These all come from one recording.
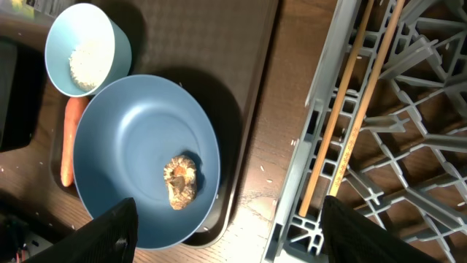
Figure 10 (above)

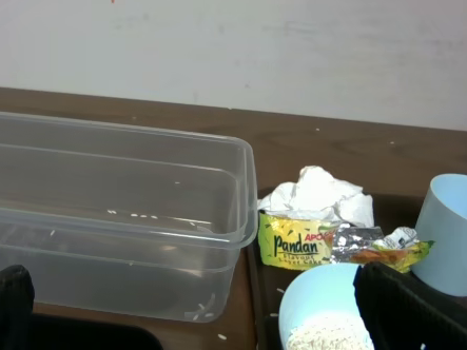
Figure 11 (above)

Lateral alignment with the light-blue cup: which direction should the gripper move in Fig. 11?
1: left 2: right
2
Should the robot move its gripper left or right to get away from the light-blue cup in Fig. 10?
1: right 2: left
1
